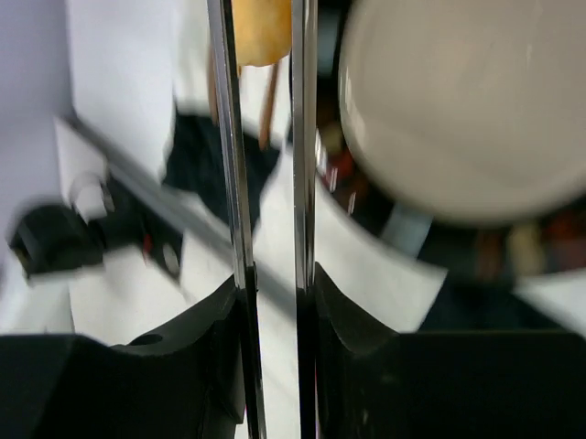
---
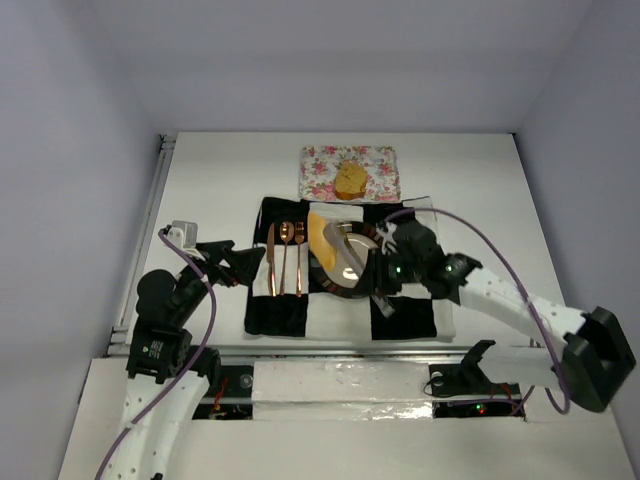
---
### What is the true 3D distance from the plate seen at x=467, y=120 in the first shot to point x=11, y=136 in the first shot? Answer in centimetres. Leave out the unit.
68.6

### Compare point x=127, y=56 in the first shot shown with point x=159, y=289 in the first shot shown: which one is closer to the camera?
point x=127, y=56 in the first shot shown

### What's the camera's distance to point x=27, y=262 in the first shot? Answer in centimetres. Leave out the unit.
39.7

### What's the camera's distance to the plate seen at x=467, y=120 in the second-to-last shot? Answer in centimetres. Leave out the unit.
19.3

